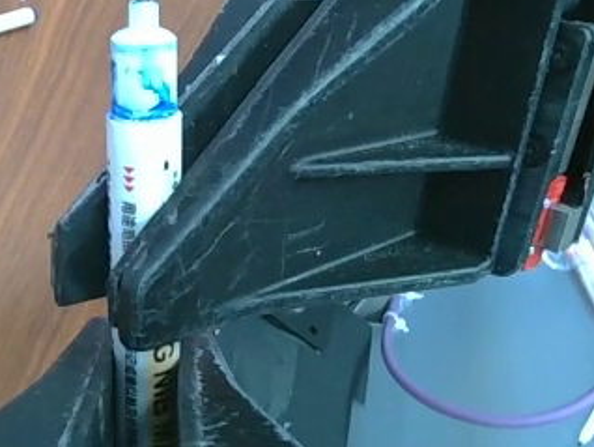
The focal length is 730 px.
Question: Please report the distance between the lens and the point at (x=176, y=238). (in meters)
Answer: About 0.106 m

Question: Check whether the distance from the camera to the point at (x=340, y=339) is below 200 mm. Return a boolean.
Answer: False

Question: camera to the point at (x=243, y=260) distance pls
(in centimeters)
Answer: About 11.9 cm

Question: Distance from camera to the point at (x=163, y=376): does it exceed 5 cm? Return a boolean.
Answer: True

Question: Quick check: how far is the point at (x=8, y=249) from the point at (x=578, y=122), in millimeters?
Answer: About 294 mm

